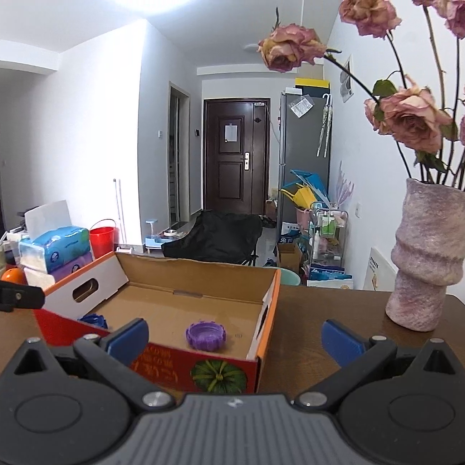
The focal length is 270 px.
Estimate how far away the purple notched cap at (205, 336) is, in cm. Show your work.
Physical size: about 5.3 cm
Opposite edges: (186, 336), (226, 336)
Size in the image = 226 - 186 = 40 px
Distance = focal length * physical size / size in the image = 270 * 5.3 / 40 = 35.8 cm
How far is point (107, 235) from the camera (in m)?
2.64
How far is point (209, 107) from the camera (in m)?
4.16
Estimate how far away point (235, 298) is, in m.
0.46
